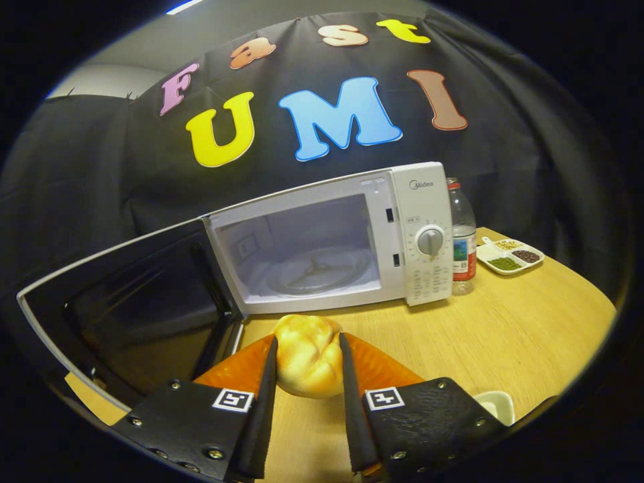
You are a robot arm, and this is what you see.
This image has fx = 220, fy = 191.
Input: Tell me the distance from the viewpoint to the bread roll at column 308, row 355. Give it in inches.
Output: Approximately 4.4 in.
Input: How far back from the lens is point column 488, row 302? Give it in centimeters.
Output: Point column 488, row 302 sits about 26.8 cm away.
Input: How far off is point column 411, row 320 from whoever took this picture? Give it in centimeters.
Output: Approximately 29.7 cm.
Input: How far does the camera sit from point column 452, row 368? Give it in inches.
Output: Roughly 7.5 in from the viewpoint.
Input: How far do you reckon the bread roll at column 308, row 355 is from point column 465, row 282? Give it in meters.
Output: The distance is about 0.319 m.
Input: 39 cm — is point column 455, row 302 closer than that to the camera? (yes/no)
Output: yes
